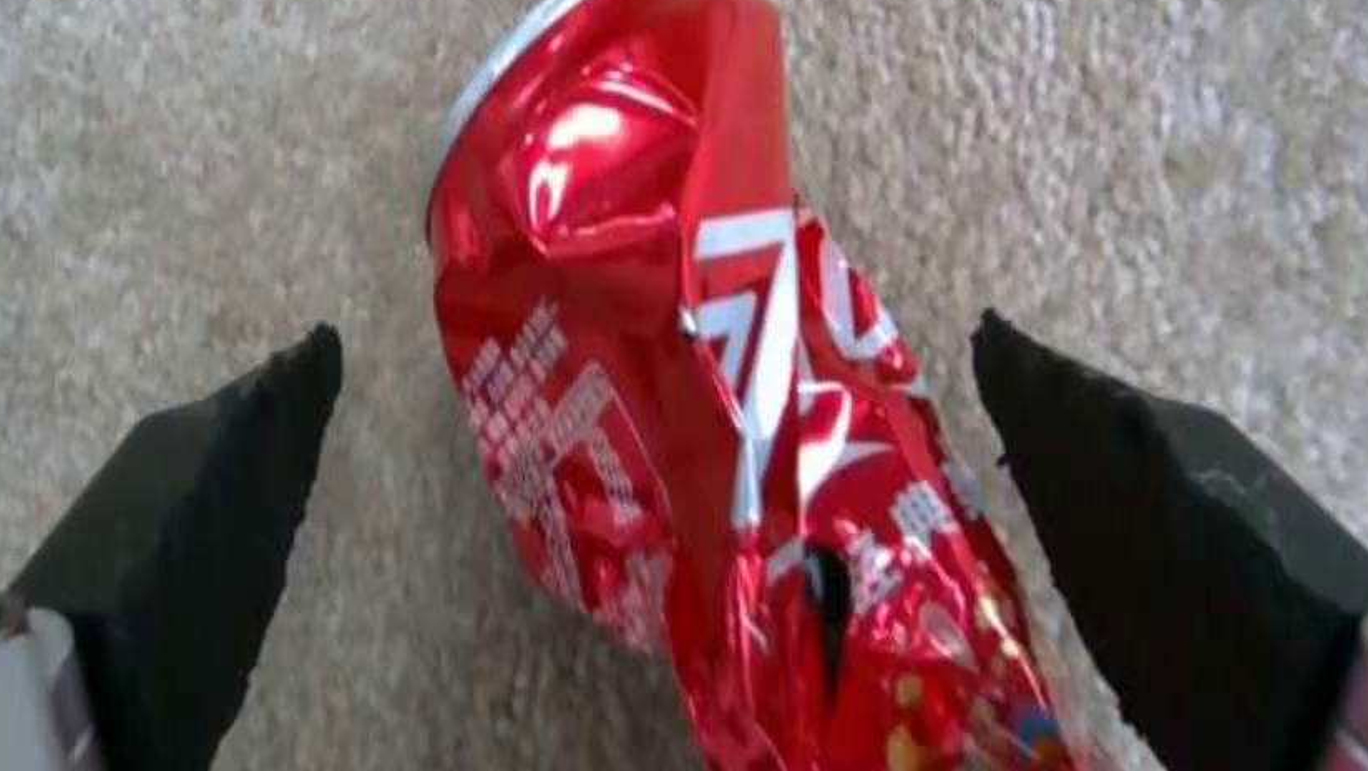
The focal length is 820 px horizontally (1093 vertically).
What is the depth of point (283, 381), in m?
0.108
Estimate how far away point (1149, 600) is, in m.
0.090
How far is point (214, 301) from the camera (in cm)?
14.2
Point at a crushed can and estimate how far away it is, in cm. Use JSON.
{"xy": [726, 459], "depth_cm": 8.3}
